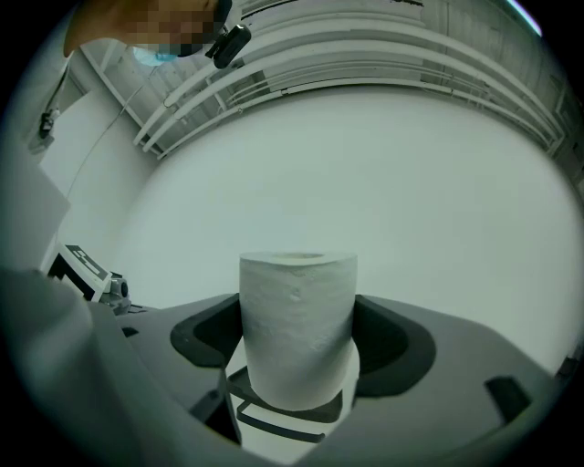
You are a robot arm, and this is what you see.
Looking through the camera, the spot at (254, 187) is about 48.4 cm away.
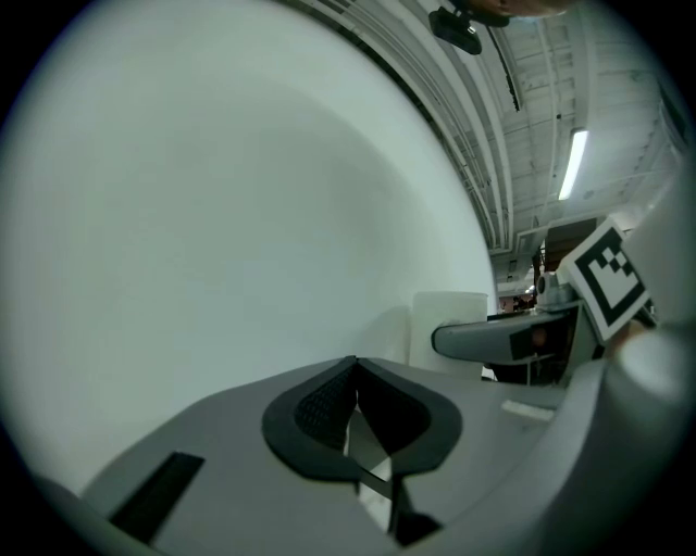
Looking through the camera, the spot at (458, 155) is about 103.6 cm away.
